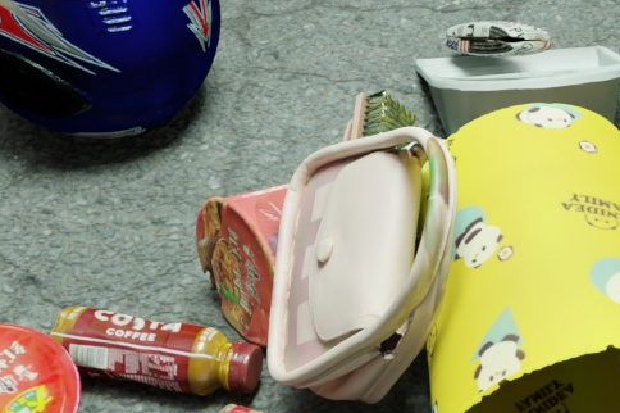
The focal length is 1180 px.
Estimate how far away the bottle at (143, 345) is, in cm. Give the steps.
Edge pixels: (51, 336), (262, 371)
True span ≈ 18.0 cm
Apparent span = √((262 - 51)² + (371 - 336)²) = 214 px
Depth = focal length · true span / apparent span = 1180 · 18.0 / 214 = 99.3 cm
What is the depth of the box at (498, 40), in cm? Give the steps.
Edge pixels: (445, 38), (550, 38)
True span ≈ 11.5 cm
Apparent span = 550 - 445 = 105 px
Depth = focal length · true span / apparent span = 1180 · 11.5 / 105 = 129.2 cm
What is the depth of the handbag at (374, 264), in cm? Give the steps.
Edge pixels: (400, 127), (363, 402)
True span ≈ 20.5 cm
Apparent span = √((400 - 363)² + (402 - 127)²) = 277 px
Depth = focal length · true span / apparent span = 1180 · 20.5 / 277 = 87.3 cm
